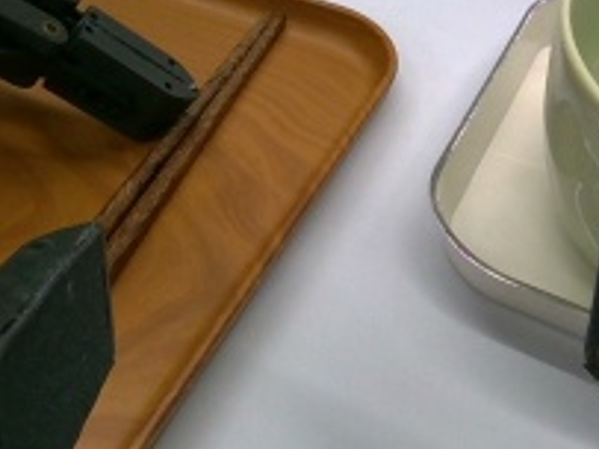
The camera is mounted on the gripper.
From where the picture was taken, the surface at x=408, y=231 is about 188 mm away.
The straight-line distance between the surface at x=302, y=93 and the surface at x=449, y=412 is 119 mm.
Seen from the camera, of the surface at x=302, y=93 and the surface at x=479, y=355 the further one is the surface at x=302, y=93.
The range from the camera to the surface at x=237, y=317 is 162 mm.
In this image, the depth of the surface at x=449, y=412 is roughly 153 mm.
The photo places the surface at x=405, y=397 at a depth of 155 mm.
The surface at x=337, y=394 is at a depth of 155 mm.
